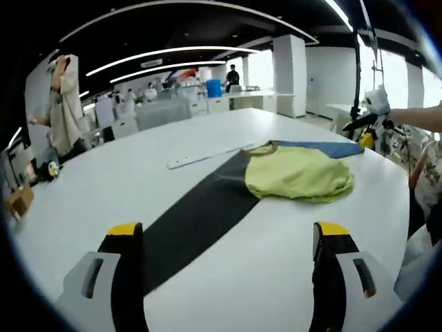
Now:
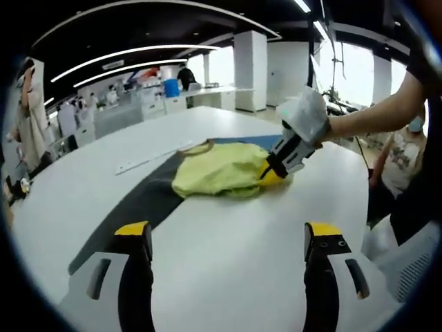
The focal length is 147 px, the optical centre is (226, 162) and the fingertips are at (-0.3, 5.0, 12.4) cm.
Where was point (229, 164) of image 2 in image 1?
[307, 169]
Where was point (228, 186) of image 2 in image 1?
[310, 191]
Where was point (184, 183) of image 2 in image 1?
[260, 183]
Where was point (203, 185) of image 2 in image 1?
[281, 188]
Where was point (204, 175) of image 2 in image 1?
[281, 177]
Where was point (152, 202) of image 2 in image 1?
[225, 200]
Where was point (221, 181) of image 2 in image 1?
[300, 185]
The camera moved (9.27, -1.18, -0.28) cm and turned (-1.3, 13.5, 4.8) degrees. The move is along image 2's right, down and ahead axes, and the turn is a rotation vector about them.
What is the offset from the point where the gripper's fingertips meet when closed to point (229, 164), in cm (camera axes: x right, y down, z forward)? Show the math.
In image 1: (307, 169)
Lens distortion: too large to triangulate
Estimated depth ≈ 31.2 cm
Right of the camera = (x - centre x) × depth / focal length = (229 - 226) × 31.2 / 147 = 0.6 cm
Down from the camera = (y - centre y) × depth / focal length = (164 - 162) × 31.2 / 147 = 0.4 cm
From the fingertips = (right, down, depth) - fingertips = (0.6, 0.4, 31.2) - (-0.3, 5.0, 12.4) = (0.9, -4.6, 18.8) cm
Would closing now pinch that exact spot? no
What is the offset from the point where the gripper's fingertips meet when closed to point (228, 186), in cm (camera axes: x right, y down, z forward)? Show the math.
In image 1: (310, 191)
Lens distortion: too large to triangulate
Estimated depth ≈ 28.9 cm
Right of the camera = (x - centre x) × depth / focal length = (228 - 226) × 28.9 / 147 = 0.4 cm
Down from the camera = (y - centre y) × depth / focal length = (186 - 162) × 28.9 / 147 = 4.7 cm
From the fingertips = (right, down, depth) - fingertips = (0.4, 4.7, 28.9) - (-0.3, 5.0, 12.4) = (0.7, -0.3, 16.5) cm
Would closing now pinch that exact spot? no
